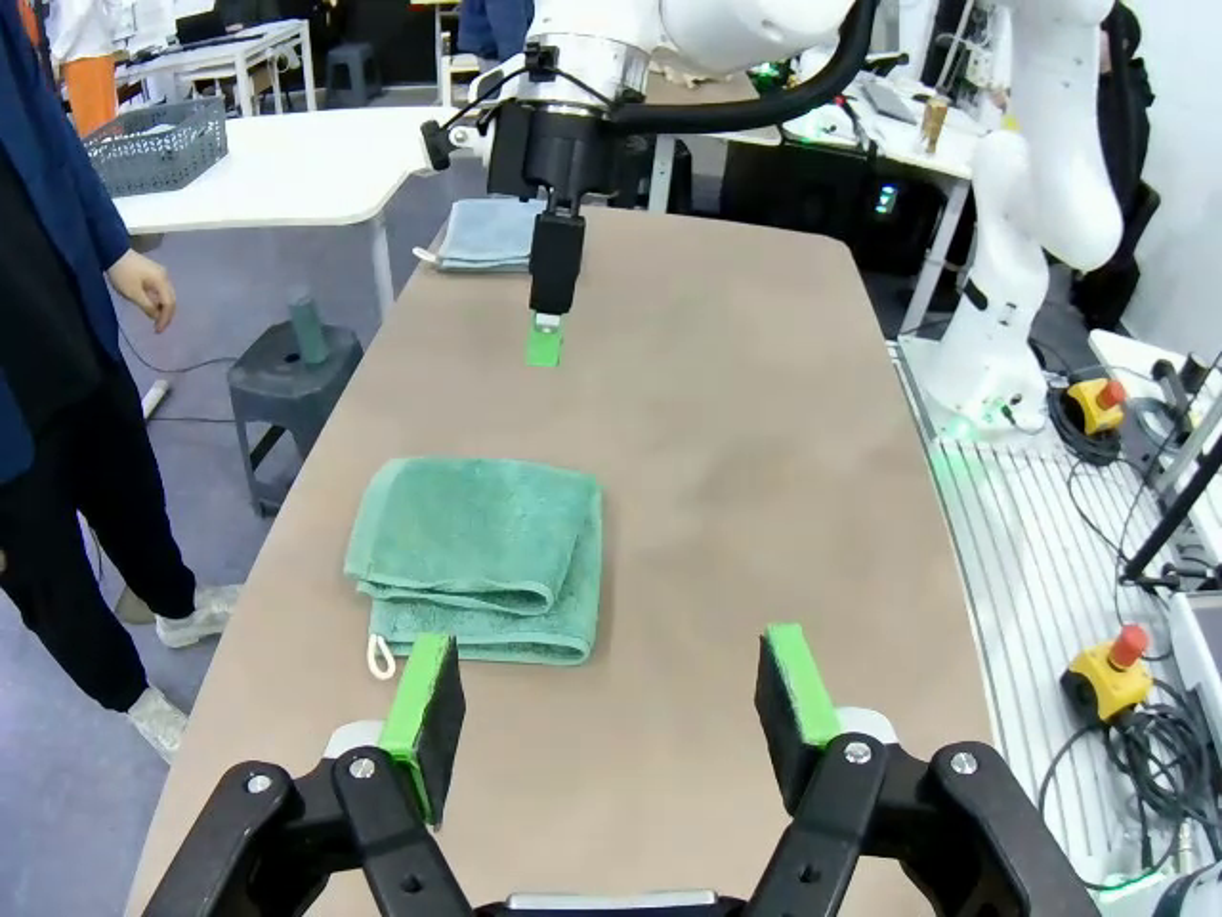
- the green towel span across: 19.6 cm
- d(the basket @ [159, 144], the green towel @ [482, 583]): 114.4 cm
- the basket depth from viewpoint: 100.8 cm
